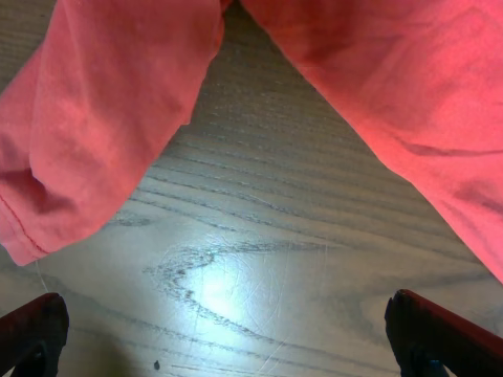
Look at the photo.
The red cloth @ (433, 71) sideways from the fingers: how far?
Taken left-right from the claw, the red cloth is located 4.1 inches right.

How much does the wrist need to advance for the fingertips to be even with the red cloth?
In the gripper's forward direction, the gap from the tips to the red cloth measures 4.3 inches.

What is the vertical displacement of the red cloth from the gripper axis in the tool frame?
For the arm to point straight at the red cloth, its up/down shift in the gripper's own frame is 2.0 inches up.

